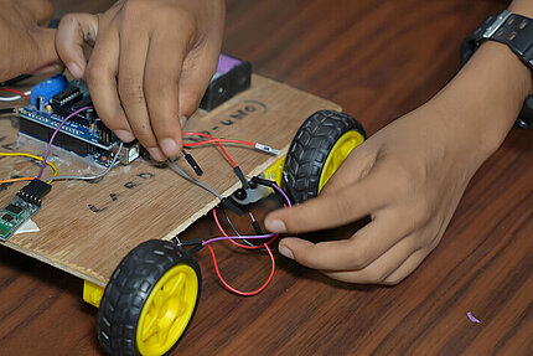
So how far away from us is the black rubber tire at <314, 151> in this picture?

around 668 mm

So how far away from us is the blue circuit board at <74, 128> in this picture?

around 682 mm

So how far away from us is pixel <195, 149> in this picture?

around 701 mm

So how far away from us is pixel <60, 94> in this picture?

around 686 mm

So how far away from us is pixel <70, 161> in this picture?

around 682 mm

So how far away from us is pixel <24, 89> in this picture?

around 748 mm

